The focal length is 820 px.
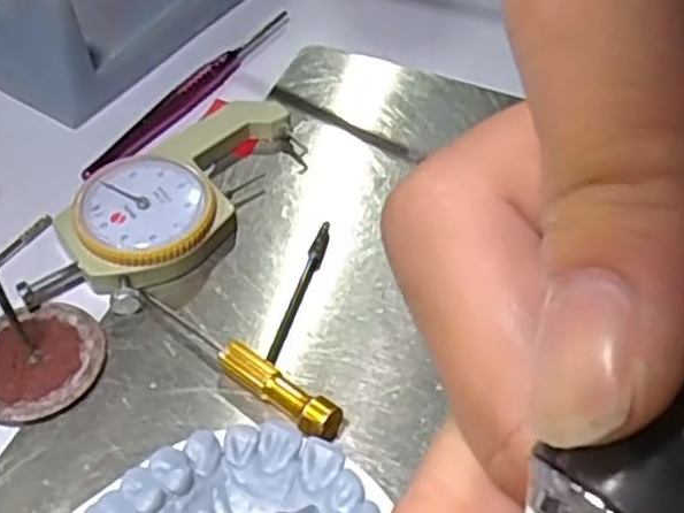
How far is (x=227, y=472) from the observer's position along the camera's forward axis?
6.22 inches

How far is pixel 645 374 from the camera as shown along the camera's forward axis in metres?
0.071

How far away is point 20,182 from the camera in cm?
24.2

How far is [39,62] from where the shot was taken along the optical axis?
0.823ft

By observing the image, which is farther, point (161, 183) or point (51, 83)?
point (51, 83)

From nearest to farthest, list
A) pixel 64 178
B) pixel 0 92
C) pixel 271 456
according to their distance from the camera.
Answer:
pixel 271 456 < pixel 64 178 < pixel 0 92

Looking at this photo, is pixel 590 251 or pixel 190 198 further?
pixel 190 198

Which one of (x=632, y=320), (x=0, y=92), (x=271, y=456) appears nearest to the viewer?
(x=632, y=320)

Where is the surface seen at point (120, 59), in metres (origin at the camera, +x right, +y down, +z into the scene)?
(-0.073, -0.065, 0.268)

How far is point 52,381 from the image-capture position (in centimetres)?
19.5

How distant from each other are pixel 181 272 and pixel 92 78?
79 mm

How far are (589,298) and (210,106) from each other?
0.207 m

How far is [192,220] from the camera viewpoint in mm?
217

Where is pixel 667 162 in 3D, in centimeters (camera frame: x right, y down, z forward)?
(2.9, -0.8, 7.5)

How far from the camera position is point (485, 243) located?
0.324 feet

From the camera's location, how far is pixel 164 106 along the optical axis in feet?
0.842

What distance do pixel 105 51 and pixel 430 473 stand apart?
212mm

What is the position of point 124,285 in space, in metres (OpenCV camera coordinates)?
(-0.057, 0.008, 0.212)

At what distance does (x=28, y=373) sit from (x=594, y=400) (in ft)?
0.528

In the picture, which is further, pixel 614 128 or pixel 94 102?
pixel 94 102

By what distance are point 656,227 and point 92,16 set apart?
253 mm

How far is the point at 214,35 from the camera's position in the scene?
0.284 metres

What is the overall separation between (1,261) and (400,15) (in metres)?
0.166
